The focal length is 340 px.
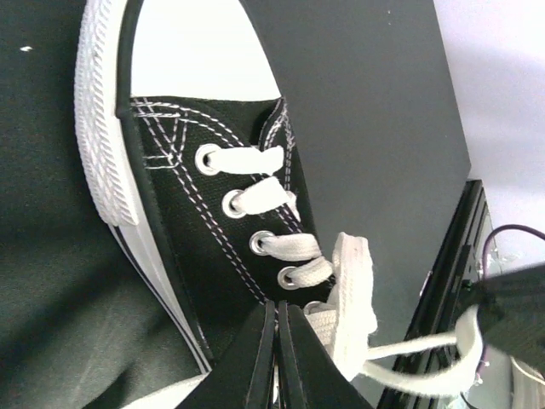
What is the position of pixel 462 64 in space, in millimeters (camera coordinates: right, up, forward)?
(313, 236, 547)

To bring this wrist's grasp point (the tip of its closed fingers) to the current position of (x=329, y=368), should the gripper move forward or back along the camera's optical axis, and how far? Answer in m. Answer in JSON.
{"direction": "back", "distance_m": 0.038}

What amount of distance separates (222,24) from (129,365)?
4.79 inches

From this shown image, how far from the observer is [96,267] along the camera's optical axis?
110mm

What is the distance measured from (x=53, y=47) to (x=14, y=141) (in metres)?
0.035

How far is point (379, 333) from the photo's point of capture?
10.01 inches

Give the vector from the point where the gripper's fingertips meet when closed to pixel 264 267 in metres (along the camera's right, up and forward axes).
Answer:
(-0.004, 0.012, 0.021)

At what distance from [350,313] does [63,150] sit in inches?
4.01

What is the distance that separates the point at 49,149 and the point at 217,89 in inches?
2.20

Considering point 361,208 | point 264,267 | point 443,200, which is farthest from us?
point 443,200

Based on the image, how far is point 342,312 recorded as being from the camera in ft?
0.308

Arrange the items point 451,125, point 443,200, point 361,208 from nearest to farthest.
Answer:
point 361,208, point 443,200, point 451,125

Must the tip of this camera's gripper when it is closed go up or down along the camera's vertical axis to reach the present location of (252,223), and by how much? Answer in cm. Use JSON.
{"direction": "up", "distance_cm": 2.8}

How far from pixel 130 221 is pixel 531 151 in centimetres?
66.7

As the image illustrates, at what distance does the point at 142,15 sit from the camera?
9.4cm

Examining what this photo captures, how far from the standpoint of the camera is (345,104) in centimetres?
25.4

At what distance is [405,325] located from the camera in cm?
29.3

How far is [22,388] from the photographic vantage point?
0.303 feet

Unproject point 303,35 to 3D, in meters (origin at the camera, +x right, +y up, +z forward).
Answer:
(0.020, 0.113, 0.220)

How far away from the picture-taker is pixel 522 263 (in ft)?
2.183

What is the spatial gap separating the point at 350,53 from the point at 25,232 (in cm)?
25.6

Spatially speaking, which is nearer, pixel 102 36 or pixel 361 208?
pixel 102 36

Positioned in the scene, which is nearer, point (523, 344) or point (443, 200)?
point (523, 344)

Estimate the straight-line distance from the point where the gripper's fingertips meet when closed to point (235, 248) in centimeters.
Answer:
2.8

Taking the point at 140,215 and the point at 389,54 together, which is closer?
the point at 140,215

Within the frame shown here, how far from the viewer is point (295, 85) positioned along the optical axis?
8.15 inches

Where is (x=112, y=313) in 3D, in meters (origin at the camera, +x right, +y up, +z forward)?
(-0.054, -0.036, 0.112)
